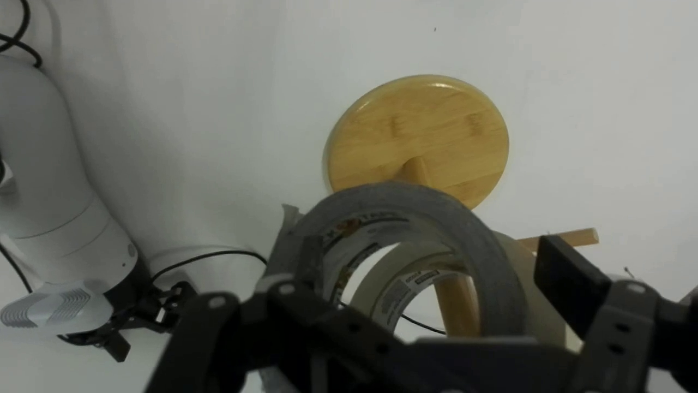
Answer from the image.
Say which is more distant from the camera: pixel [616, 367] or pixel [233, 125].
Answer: pixel [233, 125]
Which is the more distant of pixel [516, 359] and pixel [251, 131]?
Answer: pixel [251, 131]
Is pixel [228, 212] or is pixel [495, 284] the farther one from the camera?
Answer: pixel [228, 212]
